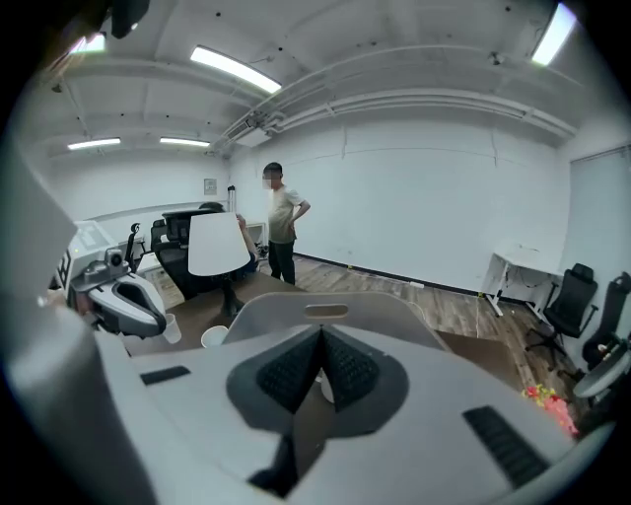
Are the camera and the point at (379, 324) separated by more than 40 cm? No.
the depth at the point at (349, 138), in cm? Approx. 220.0 cm.
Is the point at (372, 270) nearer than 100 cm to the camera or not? No.
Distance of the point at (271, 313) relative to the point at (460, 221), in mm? Approx. 2538 mm.
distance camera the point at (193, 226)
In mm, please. Approx. 347 mm.
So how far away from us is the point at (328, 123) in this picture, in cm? Approx. 230.0 cm.
